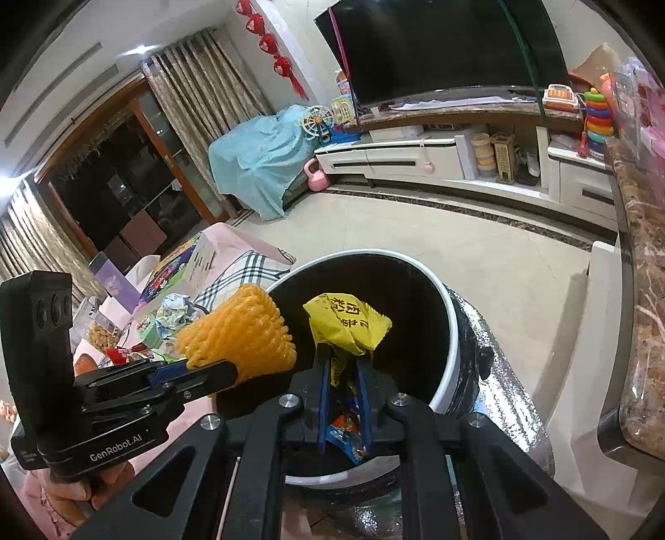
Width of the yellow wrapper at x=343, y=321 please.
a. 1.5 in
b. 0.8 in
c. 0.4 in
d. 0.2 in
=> a
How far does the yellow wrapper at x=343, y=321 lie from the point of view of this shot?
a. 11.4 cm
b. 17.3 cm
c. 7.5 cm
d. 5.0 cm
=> a
